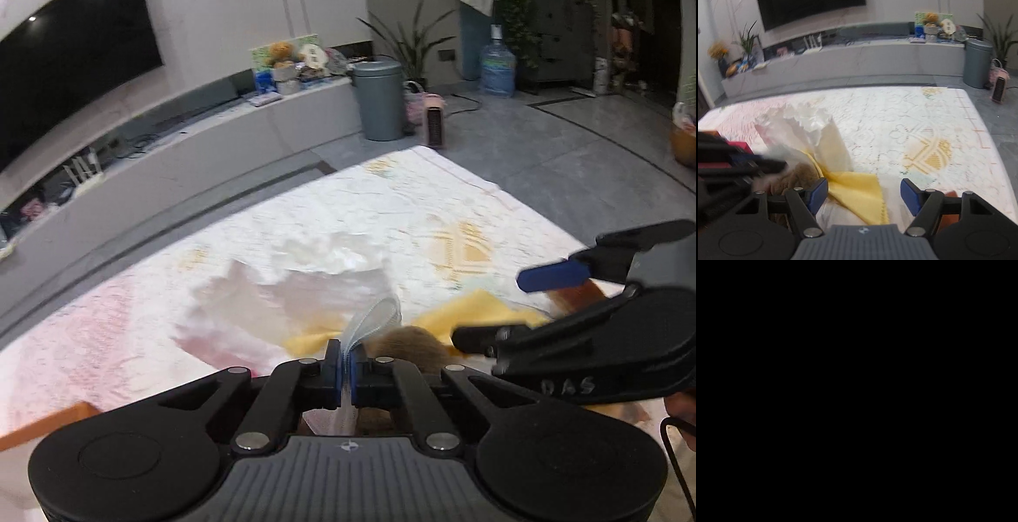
Judge whether the point at (927, 129) lies more than 200 millimetres away from the camera. Return JSON.
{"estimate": true}

Camera distance of the quilted mat at pixel (914, 121)? Report lengths in millimeters. Roughly is fine. Return JSON.
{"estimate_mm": 334}

the depth at the yellow cloth at pixel (860, 190)? Report lengths in millimeters. Roughly is fine. Return JSON.
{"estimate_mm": 206}

depth check: the point at (923, 118) vs the point at (861, 182), which is farther
Return JSON.
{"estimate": "point at (923, 118)"}

between the point at (944, 138) and the point at (801, 33) which is further from camera
Return JSON.
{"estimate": "point at (801, 33)"}

Estimate the real-world distance between the point at (923, 118) and the point at (861, 182). Report lengths in millimeters. Roughly is fine. Return JSON.
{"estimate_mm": 203}

How far would I have to move to get from the quilted mat at pixel (914, 121) to the yellow cloth at pixel (860, 190) in a straight line? Report lengths in millimeters. Roughly is fine. Return JSON.
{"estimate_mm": 190}

Say the depth of the point at (928, 61). Report lengths in millimeters. Roughly is fine. Return JSON.
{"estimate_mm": 1336}

